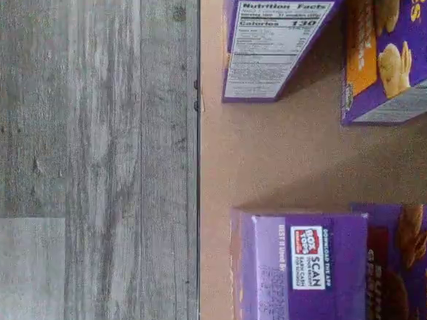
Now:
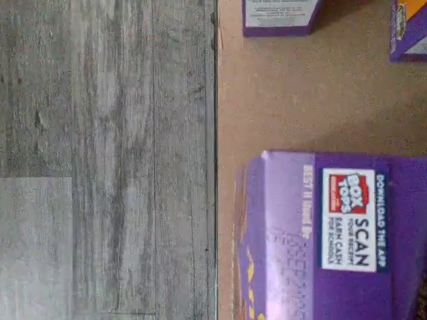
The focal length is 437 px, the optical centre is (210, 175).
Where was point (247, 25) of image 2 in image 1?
[226, 95]
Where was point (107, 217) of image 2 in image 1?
[96, 254]
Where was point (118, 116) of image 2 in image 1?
[109, 163]
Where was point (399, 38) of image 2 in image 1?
[348, 109]
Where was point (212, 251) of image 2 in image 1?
[192, 283]
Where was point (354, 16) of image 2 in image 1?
[312, 88]
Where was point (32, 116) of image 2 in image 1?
[30, 163]
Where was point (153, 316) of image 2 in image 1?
out of view
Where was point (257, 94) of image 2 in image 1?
[234, 150]
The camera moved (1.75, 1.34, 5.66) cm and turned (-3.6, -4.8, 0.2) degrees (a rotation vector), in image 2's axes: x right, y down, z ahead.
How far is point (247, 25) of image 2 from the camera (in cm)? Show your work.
Same point in image 1: (226, 95)
Lens distortion: small
Without the rotation = (226, 95) rotated by (3.6, 4.8, -0.2) degrees = (263, 65)
Shift in y = 65 - 25 = 40 px
Pixels from centre = 65 - 175 = -110 px
Depth = (focal length * move down - pixels from centre * move ahead) / shift = (437 * 1.34 - (-110) * 5.66) / 40 = (585.58 - (-622.6)) / 40 = 1208.18 / 40 = 30.2 cm
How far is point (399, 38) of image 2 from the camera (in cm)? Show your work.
Same point in image 1: (348, 109)
Lens distortion: small
Without the rotation = (348, 109) rotated by (3.6, 4.8, -0.2) degrees = (391, 78)
Shift in y = 78 - 38 = 40 px
Pixels from centre = 78 - 175 = -97 px
Depth = (focal length * move down - pixels from centre * move ahead) / shift = (437 * 1.34 - (-97) * 5.66) / 40 = (585.58 - (-549.02)) / 40 = 1134.6 / 40 = 28.4 cm
